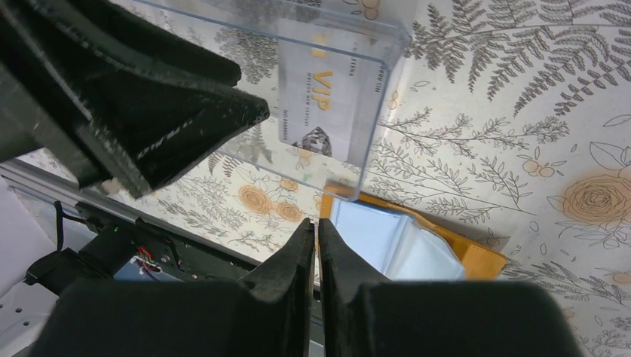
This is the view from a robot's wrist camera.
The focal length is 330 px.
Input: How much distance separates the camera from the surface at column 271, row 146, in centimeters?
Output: 29.7 centimeters
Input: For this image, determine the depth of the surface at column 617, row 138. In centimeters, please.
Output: 18.6 centimeters
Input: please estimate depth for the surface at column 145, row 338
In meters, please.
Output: 0.030 meters
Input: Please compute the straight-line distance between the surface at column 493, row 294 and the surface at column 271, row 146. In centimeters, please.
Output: 27.3 centimeters
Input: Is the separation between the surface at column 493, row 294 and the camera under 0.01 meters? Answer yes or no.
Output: no
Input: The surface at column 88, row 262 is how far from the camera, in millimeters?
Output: 474 millimeters
